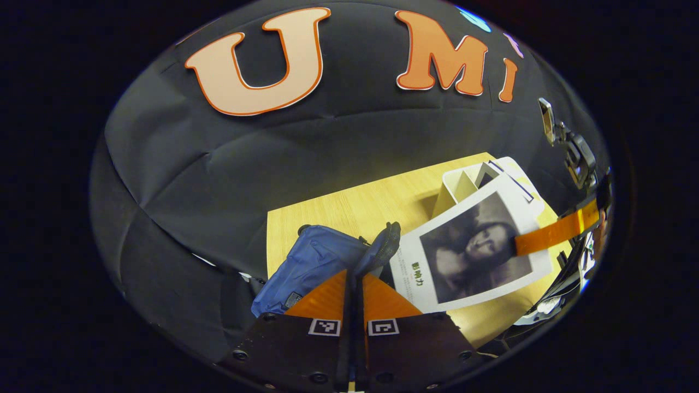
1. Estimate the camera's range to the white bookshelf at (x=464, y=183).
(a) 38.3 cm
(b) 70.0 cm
(a) 38.3 cm
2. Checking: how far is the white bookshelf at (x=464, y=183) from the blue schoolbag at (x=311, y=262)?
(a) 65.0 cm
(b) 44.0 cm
(b) 44.0 cm
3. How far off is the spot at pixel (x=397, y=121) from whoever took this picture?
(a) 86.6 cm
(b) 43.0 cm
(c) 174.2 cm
(b) 43.0 cm
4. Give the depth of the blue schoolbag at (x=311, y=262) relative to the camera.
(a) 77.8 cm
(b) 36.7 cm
(b) 36.7 cm
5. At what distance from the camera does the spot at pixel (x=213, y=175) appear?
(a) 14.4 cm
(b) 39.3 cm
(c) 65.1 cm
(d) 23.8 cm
(b) 39.3 cm
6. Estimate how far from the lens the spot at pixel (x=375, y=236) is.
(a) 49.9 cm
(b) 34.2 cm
(a) 49.9 cm
